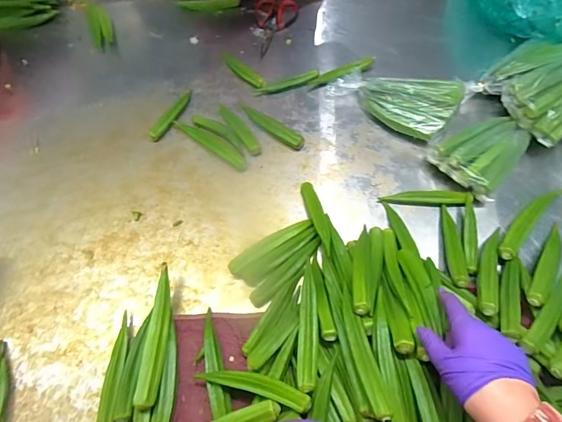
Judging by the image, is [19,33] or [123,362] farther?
[19,33]

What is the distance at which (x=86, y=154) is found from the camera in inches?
25.81

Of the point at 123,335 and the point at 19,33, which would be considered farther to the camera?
the point at 19,33

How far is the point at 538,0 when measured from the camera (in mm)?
642

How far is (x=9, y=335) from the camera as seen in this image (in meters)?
0.500

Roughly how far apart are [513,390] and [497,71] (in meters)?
0.533

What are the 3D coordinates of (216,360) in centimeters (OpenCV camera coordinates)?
(-7.8, 18.2, 45.0)

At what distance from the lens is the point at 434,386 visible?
1.258ft

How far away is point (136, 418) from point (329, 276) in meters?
0.280

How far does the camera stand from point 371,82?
2.125 feet

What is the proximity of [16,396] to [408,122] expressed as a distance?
2.201 feet

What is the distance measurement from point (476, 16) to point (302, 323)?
73.9 centimetres

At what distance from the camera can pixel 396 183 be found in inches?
22.96

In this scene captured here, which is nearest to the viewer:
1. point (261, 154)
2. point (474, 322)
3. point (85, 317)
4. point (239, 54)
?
point (474, 322)

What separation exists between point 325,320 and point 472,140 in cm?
34.8

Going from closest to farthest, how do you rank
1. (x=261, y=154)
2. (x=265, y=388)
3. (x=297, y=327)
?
1. (x=265, y=388)
2. (x=297, y=327)
3. (x=261, y=154)

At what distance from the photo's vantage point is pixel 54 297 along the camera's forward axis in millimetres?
524

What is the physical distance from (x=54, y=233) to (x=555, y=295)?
0.697m

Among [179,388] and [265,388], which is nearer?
[265,388]

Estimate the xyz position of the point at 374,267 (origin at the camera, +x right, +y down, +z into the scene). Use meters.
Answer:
(0.118, 0.071, 0.465)

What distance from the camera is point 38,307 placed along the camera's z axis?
0.520 m

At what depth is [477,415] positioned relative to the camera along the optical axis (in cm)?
30.0

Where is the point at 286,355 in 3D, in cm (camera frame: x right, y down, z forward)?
(0.6, 17.0, 43.5)
